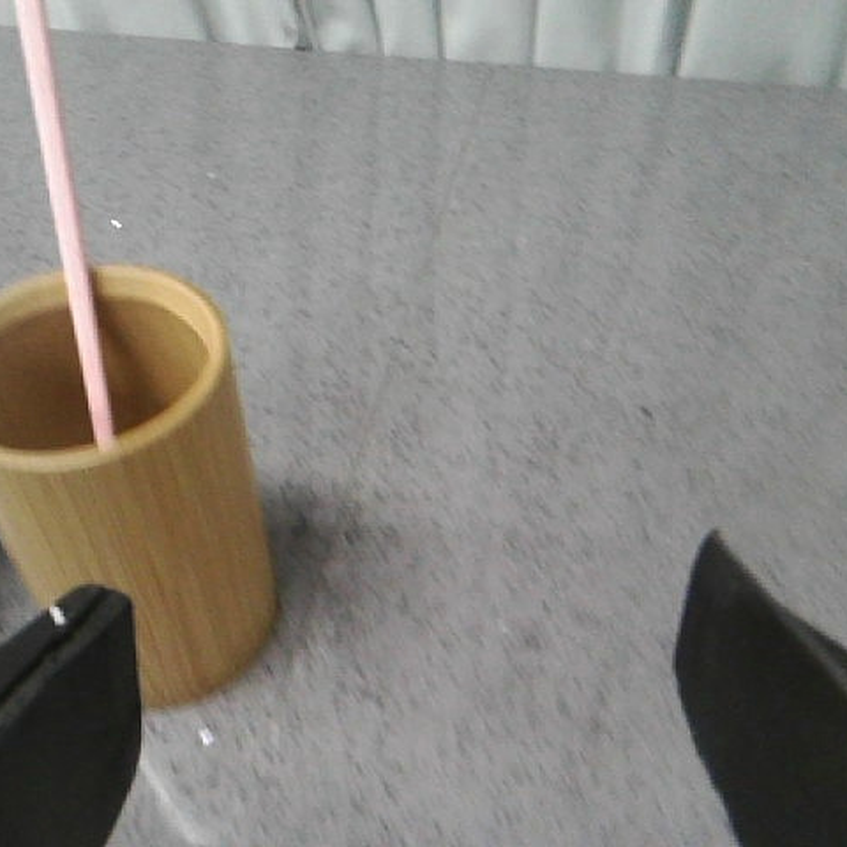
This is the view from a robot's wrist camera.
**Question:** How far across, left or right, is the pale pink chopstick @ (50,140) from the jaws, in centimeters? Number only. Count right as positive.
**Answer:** -10.2

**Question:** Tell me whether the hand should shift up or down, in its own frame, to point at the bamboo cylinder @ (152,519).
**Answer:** down

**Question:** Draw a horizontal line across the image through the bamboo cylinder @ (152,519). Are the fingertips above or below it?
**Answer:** below

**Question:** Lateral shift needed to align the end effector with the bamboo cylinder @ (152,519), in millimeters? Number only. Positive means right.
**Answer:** -68

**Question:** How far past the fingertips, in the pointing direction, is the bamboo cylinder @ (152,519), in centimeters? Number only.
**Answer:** 11.5

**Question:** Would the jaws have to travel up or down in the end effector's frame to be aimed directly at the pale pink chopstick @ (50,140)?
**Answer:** up

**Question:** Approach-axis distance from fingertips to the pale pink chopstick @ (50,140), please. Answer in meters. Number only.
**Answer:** 0.168

